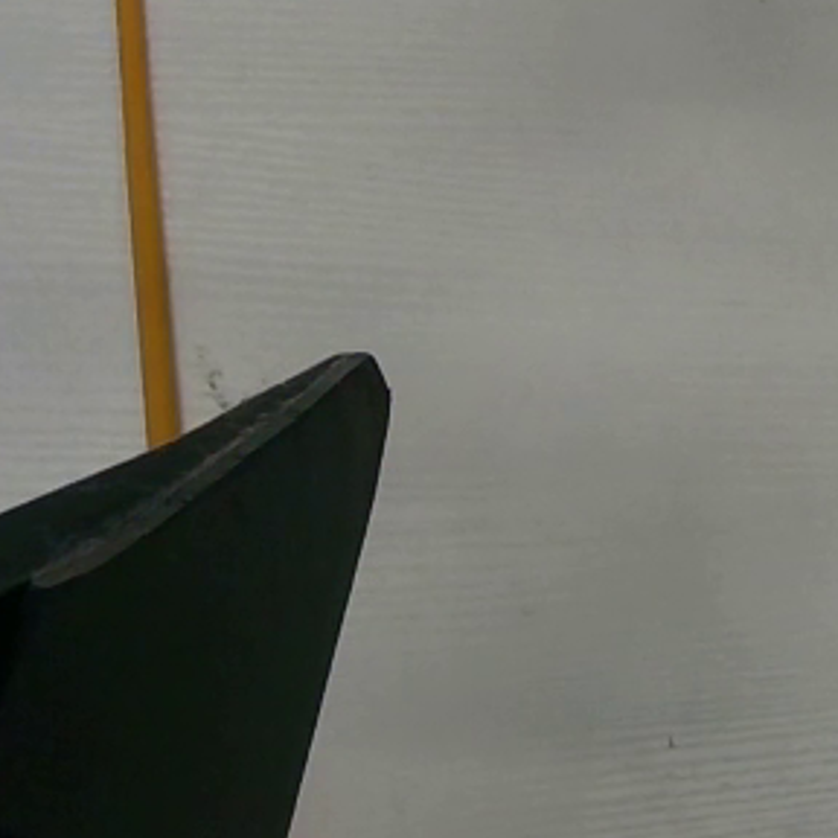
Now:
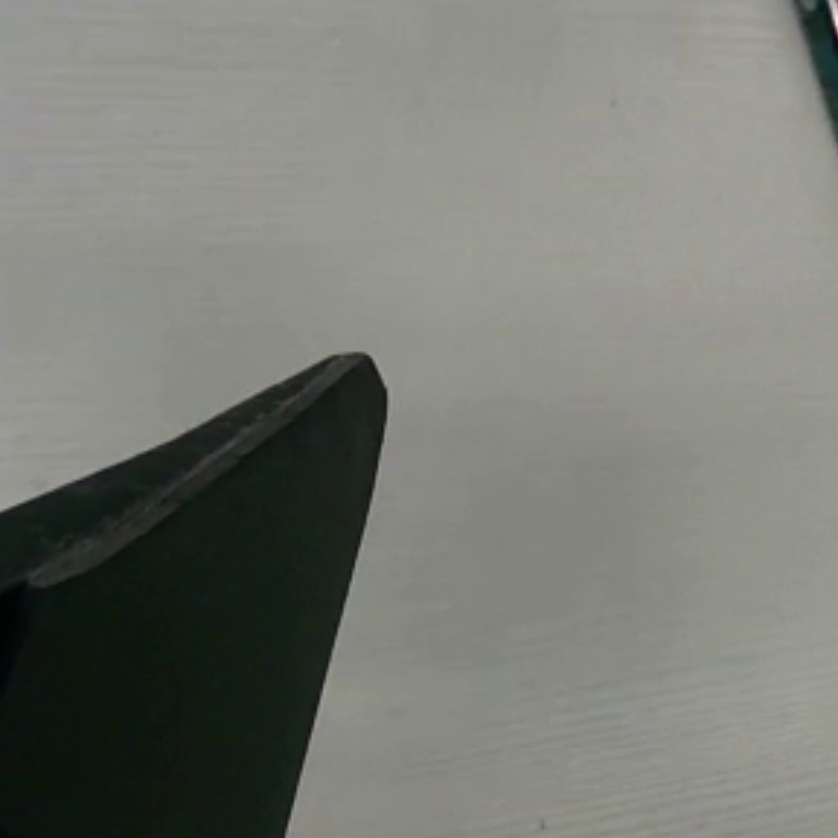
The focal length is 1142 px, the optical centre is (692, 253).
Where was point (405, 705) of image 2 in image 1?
[540, 603]
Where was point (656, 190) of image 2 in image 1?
[804, 91]
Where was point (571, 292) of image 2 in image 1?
[717, 190]
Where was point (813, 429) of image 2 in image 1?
out of view
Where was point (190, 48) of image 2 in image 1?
out of view
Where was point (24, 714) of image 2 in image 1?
on the gripper
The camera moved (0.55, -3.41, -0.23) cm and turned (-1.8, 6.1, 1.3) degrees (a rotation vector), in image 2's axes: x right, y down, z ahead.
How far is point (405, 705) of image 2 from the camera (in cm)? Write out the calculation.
In image 1: (540, 603)
Lens distortion: small
Corrected for the turn = (540, 603) rotated by (1.8, -6.1, -1.3) degrees = (424, 575)
Parallax in y = 575 - 705 = -130 px
Pixels from centre = 575 - 253 = 322 px
Depth = (focal length * move down - pixels from centre * move ahead) / parallax = (1142 * (-3.41) - 322 * (-0.23)) / (-130) = (-3894.22 - (-74.06)) / (-130) = -3820.16 / (-130) = 29.4 cm
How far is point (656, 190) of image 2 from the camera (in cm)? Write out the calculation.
In image 1: (804, 91)
Lens distortion: small
Corrected for the turn = (804, 91) rotated by (1.8, -6.1, -1.3) degrees = (678, 54)
Parallax in y = 54 - 190 = -136 px
Pixels from centre = 54 - 253 = -199 px
Depth = (focal length * move down - pixels from centre * move ahead) / parallax = (1142 * (-3.41) - (-199) * (-0.23)) / (-136) = (-3894.22 - 45.77) / (-136) = -3939.99 / (-136) = 29.0 cm
